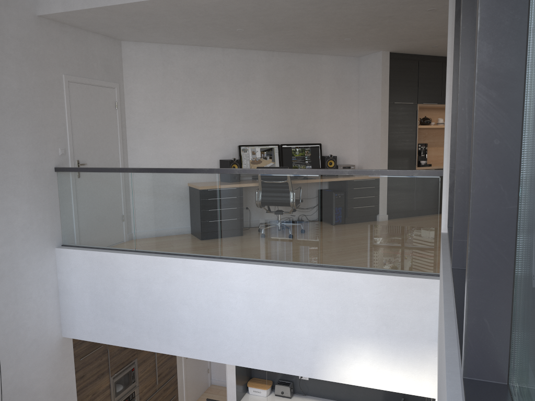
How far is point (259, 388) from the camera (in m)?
7.058
